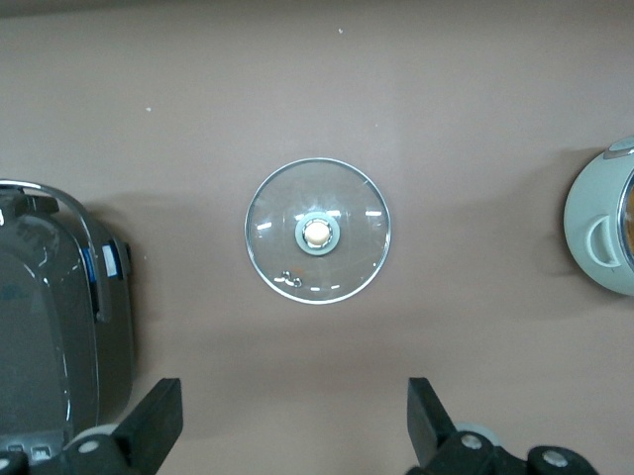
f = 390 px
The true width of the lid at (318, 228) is two hundred thirty-nine millimetres.
